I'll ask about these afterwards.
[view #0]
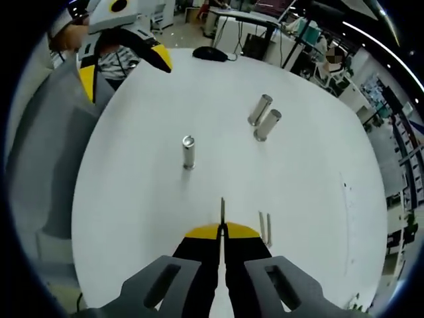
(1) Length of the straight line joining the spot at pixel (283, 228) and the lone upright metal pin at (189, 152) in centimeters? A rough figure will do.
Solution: 18 cm
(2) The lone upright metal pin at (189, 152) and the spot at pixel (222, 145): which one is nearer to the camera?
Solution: The lone upright metal pin at (189, 152)
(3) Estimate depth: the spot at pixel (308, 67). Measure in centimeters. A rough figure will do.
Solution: 144 cm
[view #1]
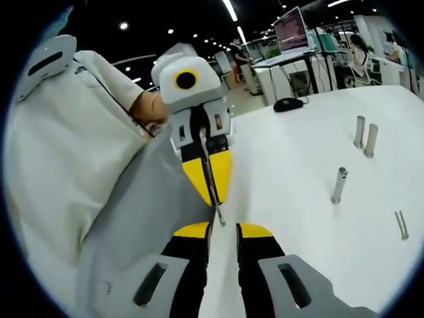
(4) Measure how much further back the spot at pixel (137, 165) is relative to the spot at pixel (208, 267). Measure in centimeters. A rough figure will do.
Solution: 7 cm
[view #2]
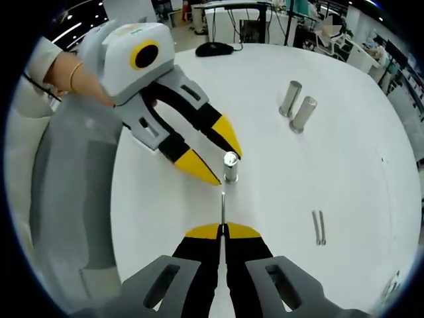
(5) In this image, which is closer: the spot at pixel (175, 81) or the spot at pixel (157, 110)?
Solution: The spot at pixel (175, 81)
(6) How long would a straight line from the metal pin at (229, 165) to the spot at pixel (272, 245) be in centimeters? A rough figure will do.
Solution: 12 cm
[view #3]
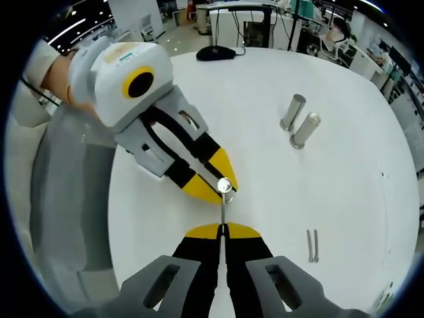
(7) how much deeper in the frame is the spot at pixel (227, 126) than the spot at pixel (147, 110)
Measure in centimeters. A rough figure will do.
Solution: 10 cm
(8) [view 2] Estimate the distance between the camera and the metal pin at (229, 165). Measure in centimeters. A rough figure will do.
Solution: 12 cm
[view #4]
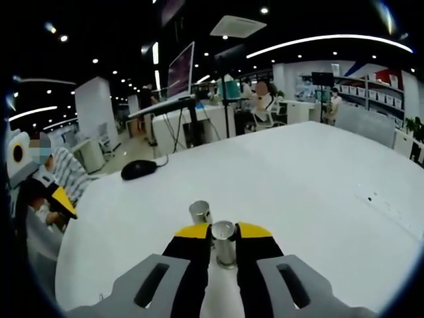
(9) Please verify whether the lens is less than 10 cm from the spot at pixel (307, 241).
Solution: No
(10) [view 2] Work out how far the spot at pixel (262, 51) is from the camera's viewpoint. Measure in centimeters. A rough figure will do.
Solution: 32 cm
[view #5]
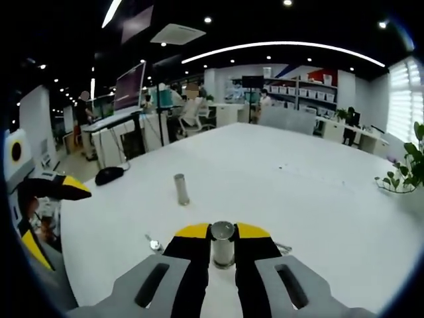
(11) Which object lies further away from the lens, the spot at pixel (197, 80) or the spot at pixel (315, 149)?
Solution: The spot at pixel (197, 80)
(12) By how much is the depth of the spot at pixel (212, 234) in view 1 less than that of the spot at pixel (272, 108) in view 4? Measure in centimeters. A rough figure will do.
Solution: 294 cm
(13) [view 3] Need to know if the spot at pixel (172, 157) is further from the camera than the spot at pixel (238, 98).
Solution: No
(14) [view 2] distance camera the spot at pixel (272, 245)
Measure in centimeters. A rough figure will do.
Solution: 14 cm
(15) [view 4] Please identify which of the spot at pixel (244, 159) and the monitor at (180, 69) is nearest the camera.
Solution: The spot at pixel (244, 159)
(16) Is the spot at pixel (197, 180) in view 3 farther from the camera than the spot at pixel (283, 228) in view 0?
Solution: No
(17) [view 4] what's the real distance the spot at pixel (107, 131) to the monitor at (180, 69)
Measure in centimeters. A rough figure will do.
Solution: 383 cm
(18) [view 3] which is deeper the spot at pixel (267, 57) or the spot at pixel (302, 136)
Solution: The spot at pixel (267, 57)
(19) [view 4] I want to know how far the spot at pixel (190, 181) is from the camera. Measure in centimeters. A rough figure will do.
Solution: 29 cm
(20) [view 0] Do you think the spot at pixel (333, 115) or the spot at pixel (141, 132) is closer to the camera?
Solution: The spot at pixel (141, 132)
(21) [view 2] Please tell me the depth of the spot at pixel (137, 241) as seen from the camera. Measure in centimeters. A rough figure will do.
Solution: 15 cm
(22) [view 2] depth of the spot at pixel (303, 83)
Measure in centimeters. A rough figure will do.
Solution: 25 cm
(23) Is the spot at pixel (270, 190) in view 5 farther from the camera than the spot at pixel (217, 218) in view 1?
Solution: Yes
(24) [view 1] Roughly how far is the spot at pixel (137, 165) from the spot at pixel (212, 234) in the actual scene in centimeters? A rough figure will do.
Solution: 18 cm
